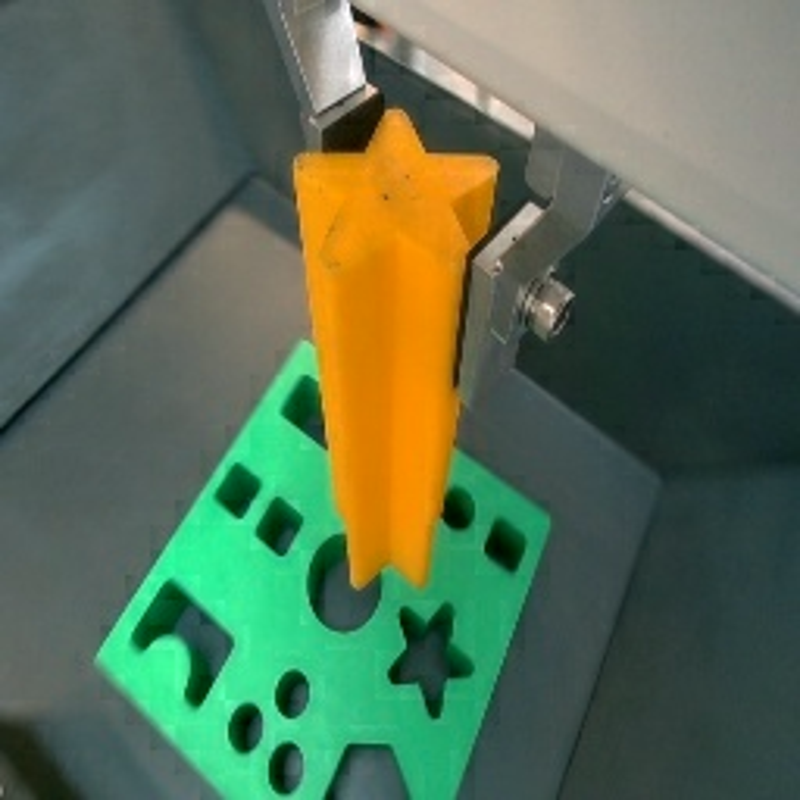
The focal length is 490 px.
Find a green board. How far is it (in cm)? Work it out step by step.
Position in the image: (245, 645)
Edge pixels: (187, 519), (483, 712)
Apparent size = sqrt((483 - 187)^2 + (712 - 519)^2) = 353 px
True size ≈ 22.8 cm
Depth = focal length * true size / apparent size = 490 * 22.8 / 353 = 31.6 cm
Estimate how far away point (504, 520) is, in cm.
36.2
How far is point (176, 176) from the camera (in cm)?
51.2
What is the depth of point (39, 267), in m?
0.44
